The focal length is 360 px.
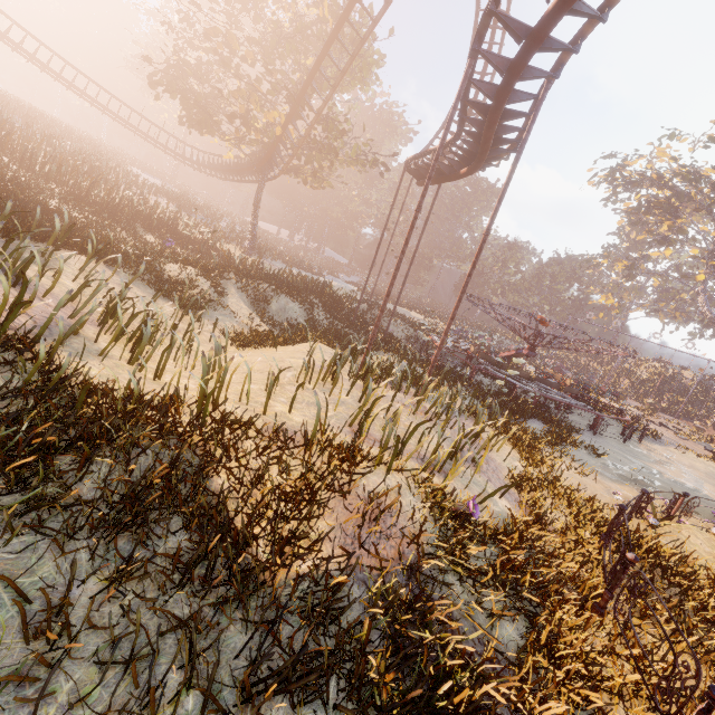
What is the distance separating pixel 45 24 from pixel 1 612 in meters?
101

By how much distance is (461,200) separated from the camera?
2854 inches

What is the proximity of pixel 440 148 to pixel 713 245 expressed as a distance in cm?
4360

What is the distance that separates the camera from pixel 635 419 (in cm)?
2344

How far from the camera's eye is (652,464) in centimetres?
1487

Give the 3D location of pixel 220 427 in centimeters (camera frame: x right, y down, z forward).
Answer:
(-190, 97, 496)

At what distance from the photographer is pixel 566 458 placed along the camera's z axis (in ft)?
38.7

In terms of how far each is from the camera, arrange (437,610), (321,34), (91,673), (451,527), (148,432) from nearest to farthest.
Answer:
1. (91,673)
2. (437,610)
3. (148,432)
4. (451,527)
5. (321,34)

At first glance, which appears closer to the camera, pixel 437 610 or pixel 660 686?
pixel 437 610

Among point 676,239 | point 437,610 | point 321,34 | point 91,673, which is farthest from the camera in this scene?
point 676,239

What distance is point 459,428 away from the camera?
7.99 meters

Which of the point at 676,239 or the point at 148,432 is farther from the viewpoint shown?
the point at 676,239

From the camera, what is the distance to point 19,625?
8.57 feet

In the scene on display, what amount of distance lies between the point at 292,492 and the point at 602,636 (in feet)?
16.1

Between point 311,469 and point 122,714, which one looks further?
point 311,469

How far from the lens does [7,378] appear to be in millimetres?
4480

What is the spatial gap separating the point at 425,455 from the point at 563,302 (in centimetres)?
7308

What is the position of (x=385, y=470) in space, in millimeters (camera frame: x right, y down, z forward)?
(448, 1783, 5621)

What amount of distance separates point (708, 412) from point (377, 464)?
1845 inches

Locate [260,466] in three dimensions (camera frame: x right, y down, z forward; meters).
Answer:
(-1.24, 1.39, 4.57)

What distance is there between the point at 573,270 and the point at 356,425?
74376 millimetres

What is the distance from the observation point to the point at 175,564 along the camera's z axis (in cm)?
330

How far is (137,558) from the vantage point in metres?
3.42
